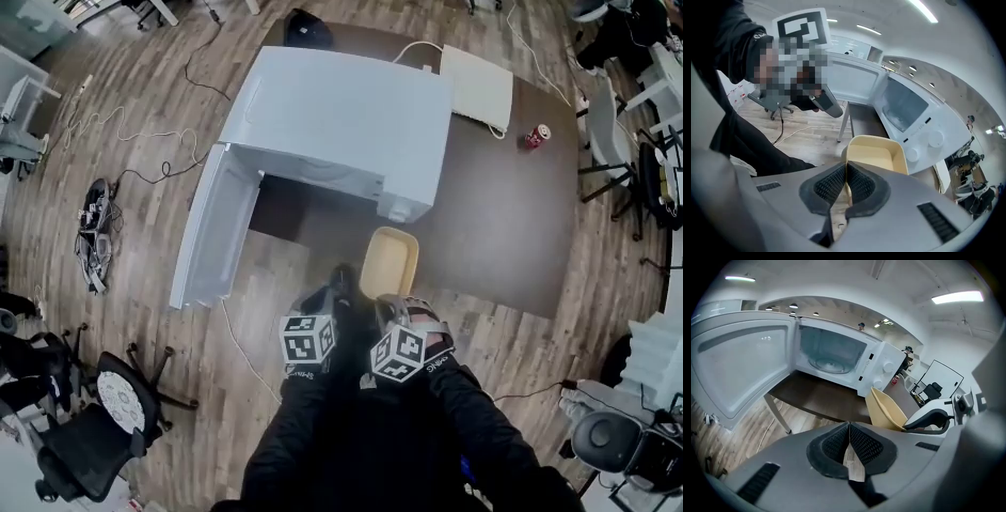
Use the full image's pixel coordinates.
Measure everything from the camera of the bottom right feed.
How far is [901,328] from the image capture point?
1.989 meters

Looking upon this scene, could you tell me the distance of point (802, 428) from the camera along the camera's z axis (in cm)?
72.8

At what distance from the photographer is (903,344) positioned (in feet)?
9.912

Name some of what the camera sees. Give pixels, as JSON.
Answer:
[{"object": "glass turntable", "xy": [826, 363]}]

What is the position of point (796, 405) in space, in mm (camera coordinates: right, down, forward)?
(-179, 66, 217)

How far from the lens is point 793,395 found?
236 mm

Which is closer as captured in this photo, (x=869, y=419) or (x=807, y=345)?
(x=869, y=419)

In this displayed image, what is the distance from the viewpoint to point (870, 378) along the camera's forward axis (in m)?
0.280

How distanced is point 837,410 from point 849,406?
0.054 meters

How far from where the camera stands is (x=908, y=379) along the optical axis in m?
2.560

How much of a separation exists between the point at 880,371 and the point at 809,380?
31.0 cm

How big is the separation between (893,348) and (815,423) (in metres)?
1.044

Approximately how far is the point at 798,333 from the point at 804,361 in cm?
13.4

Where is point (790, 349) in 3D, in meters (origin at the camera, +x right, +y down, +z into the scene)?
(-0.235, -0.147, 0.233)

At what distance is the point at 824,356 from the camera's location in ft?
1.571

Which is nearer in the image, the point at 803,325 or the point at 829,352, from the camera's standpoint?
the point at 803,325

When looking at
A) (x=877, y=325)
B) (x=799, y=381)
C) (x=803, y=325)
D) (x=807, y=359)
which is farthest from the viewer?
(x=877, y=325)

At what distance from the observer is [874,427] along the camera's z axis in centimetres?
8.5
